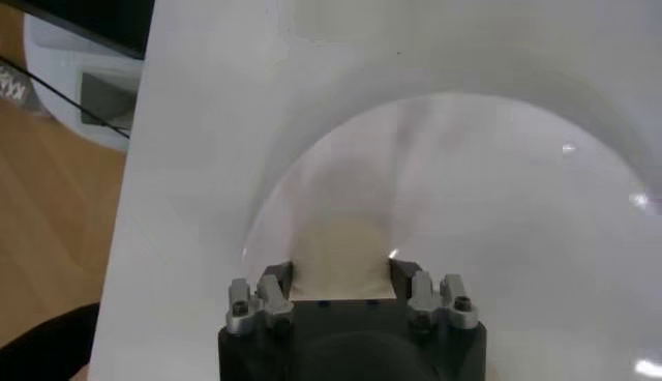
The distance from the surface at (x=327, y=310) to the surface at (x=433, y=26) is 23.1 centimeters.
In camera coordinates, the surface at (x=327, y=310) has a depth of 16.1 centimeters.
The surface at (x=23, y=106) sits 99.3 centimeters from the camera.
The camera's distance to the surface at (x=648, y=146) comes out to 25.7 centimeters.
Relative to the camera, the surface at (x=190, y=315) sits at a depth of 27.7 centimeters.
